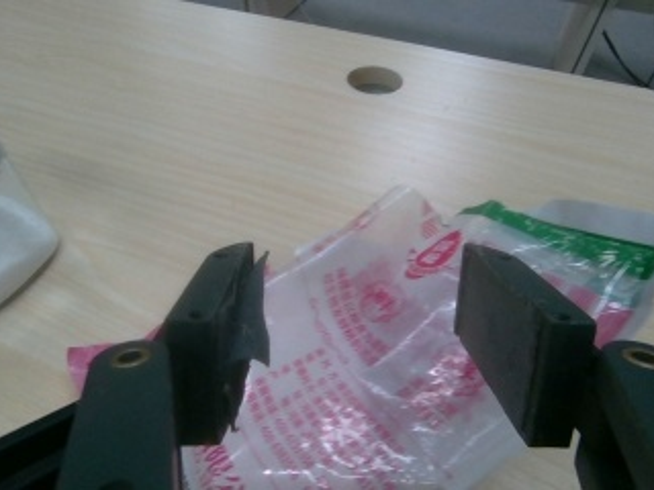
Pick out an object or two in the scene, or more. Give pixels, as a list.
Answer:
- bag (395, 337)

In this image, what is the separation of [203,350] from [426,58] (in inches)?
16.44

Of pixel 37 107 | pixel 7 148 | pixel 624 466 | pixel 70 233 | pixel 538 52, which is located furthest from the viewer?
pixel 538 52

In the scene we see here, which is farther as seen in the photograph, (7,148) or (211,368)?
(7,148)

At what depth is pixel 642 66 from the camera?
1460 millimetres

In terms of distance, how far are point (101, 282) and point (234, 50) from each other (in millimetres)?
281

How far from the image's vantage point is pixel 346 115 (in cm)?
35.7

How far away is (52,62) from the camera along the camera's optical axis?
1.341 feet

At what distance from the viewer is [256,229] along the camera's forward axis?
0.901 feet

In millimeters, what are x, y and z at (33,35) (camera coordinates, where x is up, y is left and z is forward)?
(215, 300, 443)

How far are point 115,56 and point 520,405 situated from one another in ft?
1.528

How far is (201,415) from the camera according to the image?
2.88 inches

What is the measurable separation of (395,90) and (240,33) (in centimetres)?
18.4

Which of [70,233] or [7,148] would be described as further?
[7,148]

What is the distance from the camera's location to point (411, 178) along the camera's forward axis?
30.7 centimetres

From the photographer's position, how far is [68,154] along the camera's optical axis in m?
0.321

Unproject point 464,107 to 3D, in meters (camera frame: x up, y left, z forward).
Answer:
(0.113, -0.113, 0.367)

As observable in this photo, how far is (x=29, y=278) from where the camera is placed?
0.246 metres
